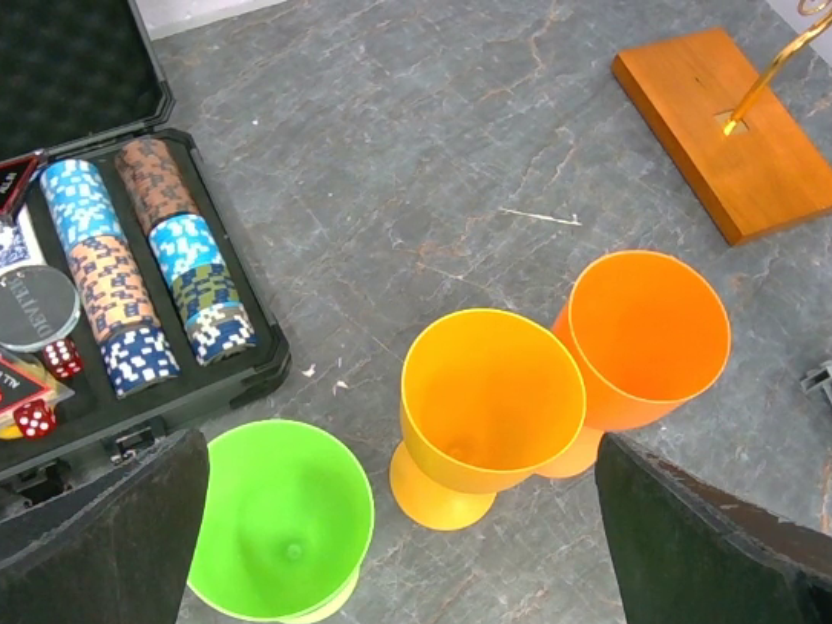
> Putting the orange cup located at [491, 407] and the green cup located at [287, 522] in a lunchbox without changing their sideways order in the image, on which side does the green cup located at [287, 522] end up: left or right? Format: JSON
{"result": "left"}
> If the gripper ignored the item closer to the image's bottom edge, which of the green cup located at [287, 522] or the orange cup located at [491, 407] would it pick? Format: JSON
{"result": "the orange cup"}
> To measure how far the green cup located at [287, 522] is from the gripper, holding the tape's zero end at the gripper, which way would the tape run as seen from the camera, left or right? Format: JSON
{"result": "left"}
